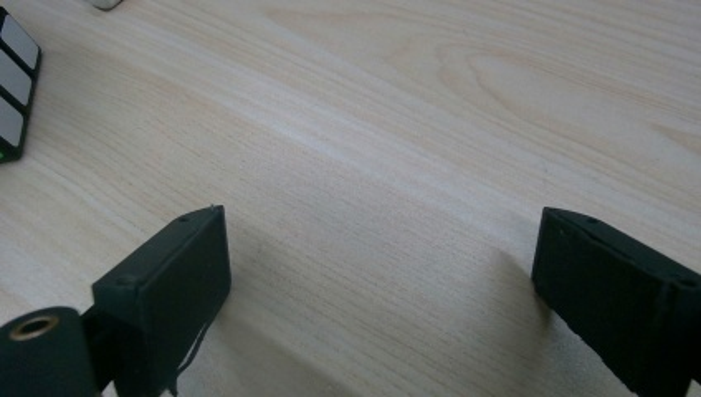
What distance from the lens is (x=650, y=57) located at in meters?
0.14

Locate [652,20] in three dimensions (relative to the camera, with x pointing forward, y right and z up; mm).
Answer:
(156, 132, 77)

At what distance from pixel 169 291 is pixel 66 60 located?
135 mm

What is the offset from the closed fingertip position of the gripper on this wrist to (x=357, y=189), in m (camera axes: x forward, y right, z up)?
(0.002, -0.006, 0.009)

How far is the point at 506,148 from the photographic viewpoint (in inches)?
4.84

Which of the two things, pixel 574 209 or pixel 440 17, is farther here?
pixel 440 17

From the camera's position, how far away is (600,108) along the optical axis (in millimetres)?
132

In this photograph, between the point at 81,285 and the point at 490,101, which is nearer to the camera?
the point at 81,285

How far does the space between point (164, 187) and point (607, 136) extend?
15.2 centimetres

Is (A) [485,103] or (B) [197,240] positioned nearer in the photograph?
(B) [197,240]

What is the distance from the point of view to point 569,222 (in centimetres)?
7.6

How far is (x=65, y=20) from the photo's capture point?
0.15 meters

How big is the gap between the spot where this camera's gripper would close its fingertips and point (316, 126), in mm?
40

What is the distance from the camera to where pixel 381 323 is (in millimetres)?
96

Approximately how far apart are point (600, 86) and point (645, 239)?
6.3 centimetres

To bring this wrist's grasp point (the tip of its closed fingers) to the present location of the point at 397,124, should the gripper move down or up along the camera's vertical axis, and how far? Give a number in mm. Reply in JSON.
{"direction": "up", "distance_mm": 33}

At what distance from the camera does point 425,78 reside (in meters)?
0.14

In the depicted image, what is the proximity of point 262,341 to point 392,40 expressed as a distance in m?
0.12

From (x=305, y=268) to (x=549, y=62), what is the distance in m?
0.13

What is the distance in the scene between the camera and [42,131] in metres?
0.12

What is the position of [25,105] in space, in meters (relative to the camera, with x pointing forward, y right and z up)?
(0.126, -0.114, 0.033)

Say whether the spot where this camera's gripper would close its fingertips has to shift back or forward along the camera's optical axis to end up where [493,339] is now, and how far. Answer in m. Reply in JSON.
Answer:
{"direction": "back", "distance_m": 0.019}

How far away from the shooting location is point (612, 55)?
0.14 meters

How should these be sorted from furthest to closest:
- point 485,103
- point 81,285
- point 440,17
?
point 440,17
point 485,103
point 81,285

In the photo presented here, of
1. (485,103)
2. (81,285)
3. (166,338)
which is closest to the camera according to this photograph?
(166,338)

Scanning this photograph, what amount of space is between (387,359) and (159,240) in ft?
0.20

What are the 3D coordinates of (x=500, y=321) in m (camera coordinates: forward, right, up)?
(0.096, 0.040, -0.033)
